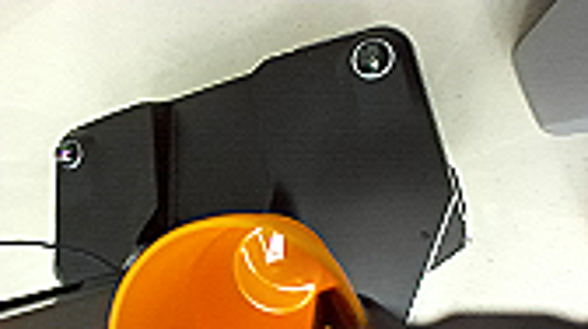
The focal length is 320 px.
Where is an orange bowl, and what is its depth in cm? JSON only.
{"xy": [232, 285], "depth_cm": 16.5}
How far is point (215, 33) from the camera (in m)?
0.828
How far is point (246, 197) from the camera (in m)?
0.477
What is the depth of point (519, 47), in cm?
59.5
